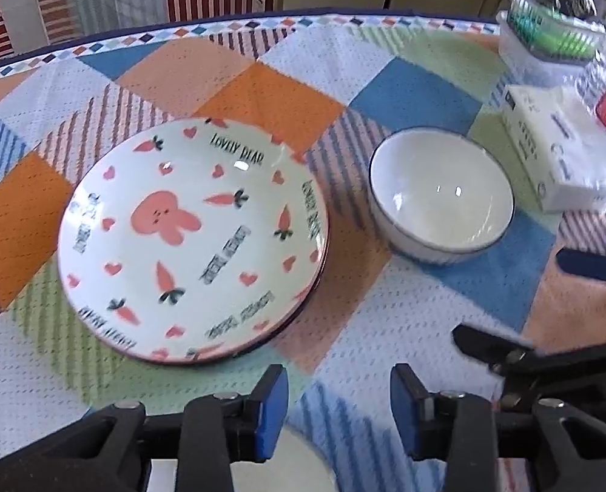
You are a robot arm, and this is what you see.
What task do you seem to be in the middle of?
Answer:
I seem to be handling or arranging dishes on a table, though the exact task isn't clear.
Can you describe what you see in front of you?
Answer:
I see a table covered with a colorful patchwork-patterned cloth. On it are a plate decorated with a pink rabbit, carrots and hearts, a white bowl with a dark rim, and a white packet near a clear container on the right. Black gripper parts with blue tips are in the foreground, with part of another pale round item below them.
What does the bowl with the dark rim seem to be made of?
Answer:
It looks like glazed ceramic, or something similarly glossy.
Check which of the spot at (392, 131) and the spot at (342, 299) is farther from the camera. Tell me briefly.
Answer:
The spot at (392, 131), I'd say.
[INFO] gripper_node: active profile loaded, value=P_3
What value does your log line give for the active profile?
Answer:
P_3
